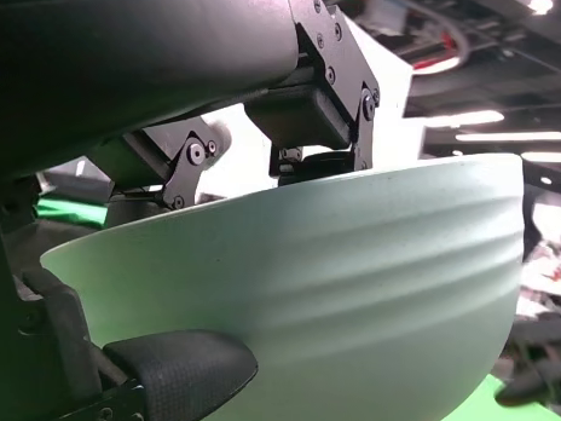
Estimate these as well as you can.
Under 0.7 m from the camera, point (400, 128)?
No.
Find the distance between point (424, 16) and the camera.
Roughly 4.32 m.
How far is point (499, 109) from where the picture was taken?
Roughly 5.47 m.
Taking 1 m as the threshold, is point (466, 411) beyond it from the camera?
No.
What's the distance from my viewpoint to point (447, 122)?
Roughly 5.87 m.
More than 9.4 m between the camera and point (507, 144)?
No.
Estimate the real-world distance between point (499, 109) and point (424, 16).
Roughly 1.81 m.
